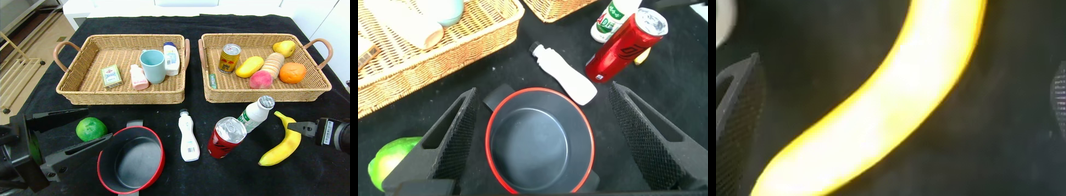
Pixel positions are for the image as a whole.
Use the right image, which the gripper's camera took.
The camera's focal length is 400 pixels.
Question: please estimate depth for the banana at (916, 53)
(in inches) Round it. Use a full sentence.
Answer: Measured from the camera, the banana at (916, 53) is 7 inches away.

Question: Distance, the spot at (1047, 102) to the banana at (916, 53)? (in inches) Round it. Use a full sentence.
Answer: The spot at (1047, 102) and the banana at (916, 53) are 3 inches apart.

Question: I'd like the distance from the camera to the spot at (994, 151). (in inches) Round it. Use a full sentence.
Answer: In this image, the depth of the spot at (994, 151) is roughly 8 inches.

Question: What distance is the spot at (892, 60) from the camera at? (in inches) Round it. Use a full sentence.
Answer: The depth of the spot at (892, 60) is 7 inches.

Question: Give me the direct distance from the spot at (782, 84) to the spot at (892, 60). (in inches) Round it. Use a full sentence.
Answer: The Euclidean distance from the spot at (782, 84) to the spot at (892, 60) measures 3 inches.

Question: Find out if the spot at (903, 115) is farther than 3.3 inches from the camera
Answer: Yes

Question: Report the point-to-point distance between the spot at (903, 115) and the spot at (1037, 91). (in inches) Round it. Use a full sentence.
Answer: In the real scene, the spot at (903, 115) and the spot at (1037, 91) are separated by 3 inches, point to point.

